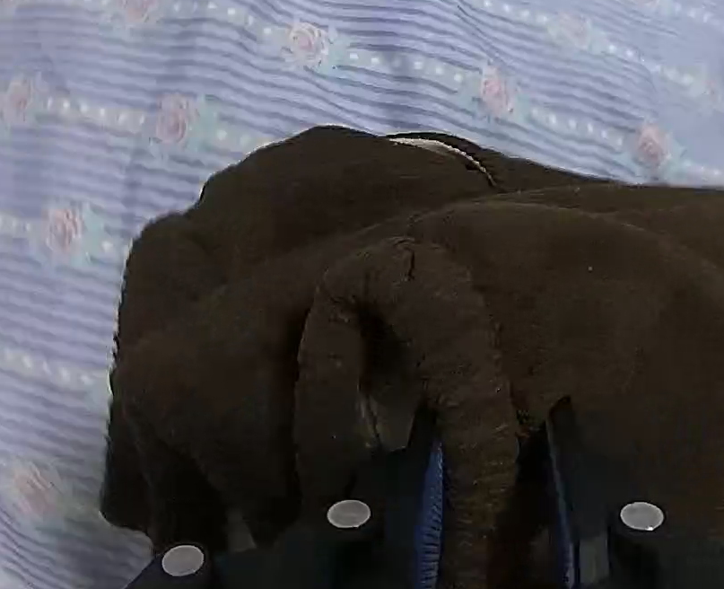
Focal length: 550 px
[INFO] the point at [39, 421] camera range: 195mm
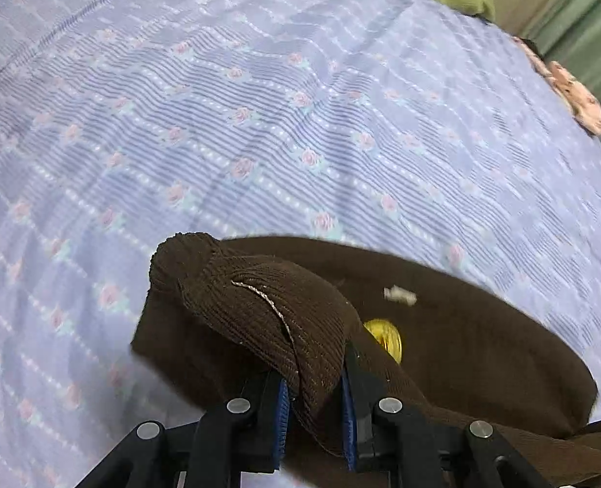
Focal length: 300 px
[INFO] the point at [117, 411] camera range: 182mm
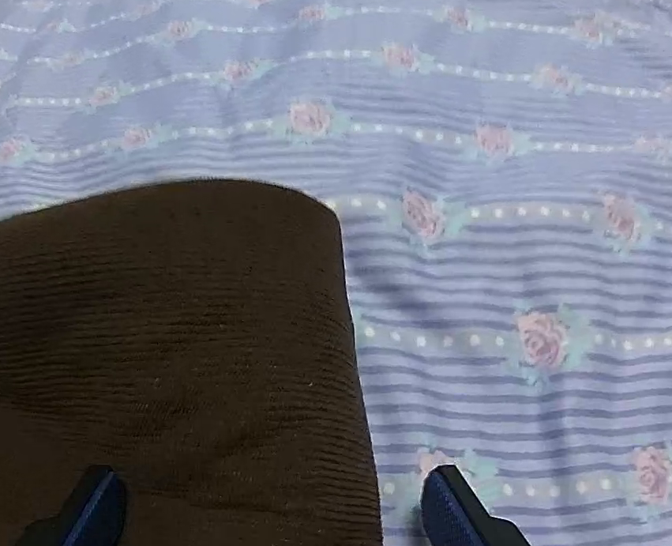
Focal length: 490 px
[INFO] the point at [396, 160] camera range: 205mm
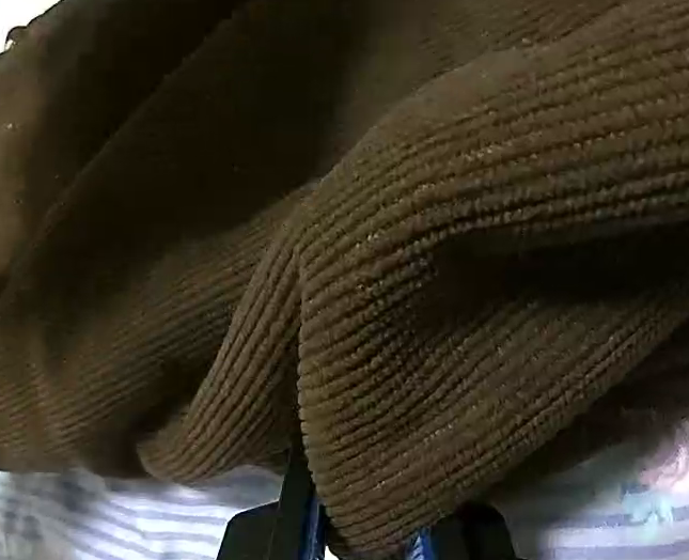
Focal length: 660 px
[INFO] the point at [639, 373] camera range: 106mm
